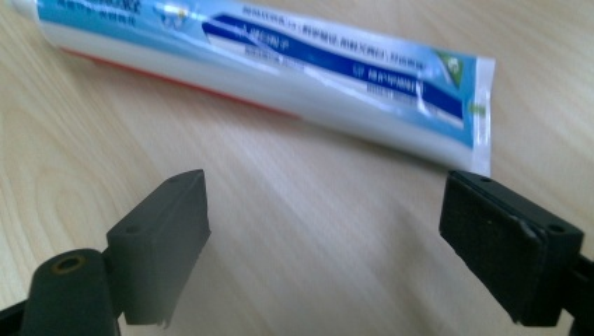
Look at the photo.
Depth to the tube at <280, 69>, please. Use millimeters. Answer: Around 125 mm
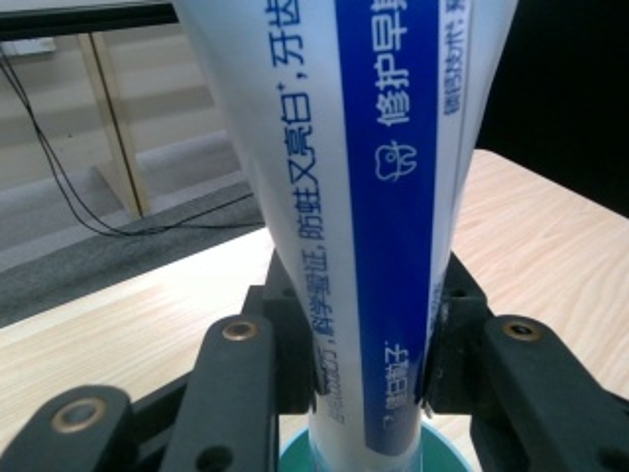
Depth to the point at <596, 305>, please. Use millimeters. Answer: Around 368 mm
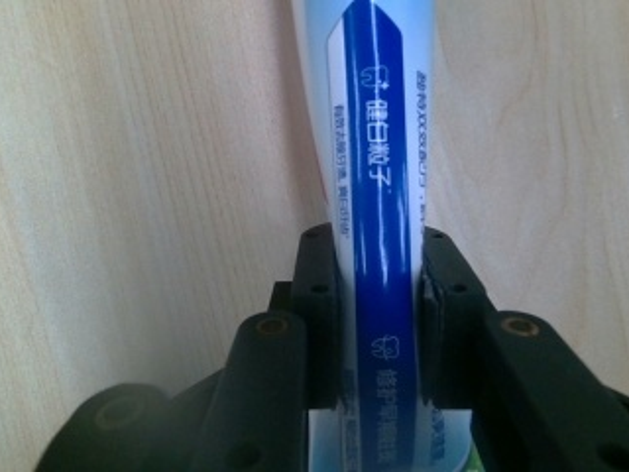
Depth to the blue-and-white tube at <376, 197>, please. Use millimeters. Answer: Around 80 mm
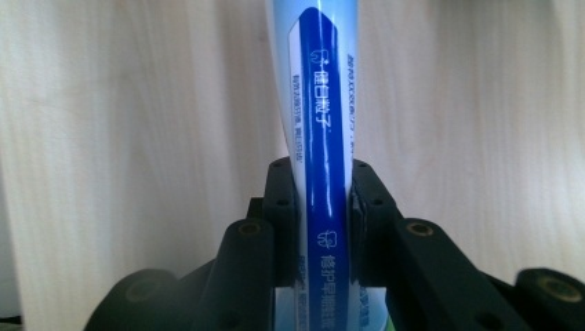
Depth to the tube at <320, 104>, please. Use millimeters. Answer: Around 80 mm
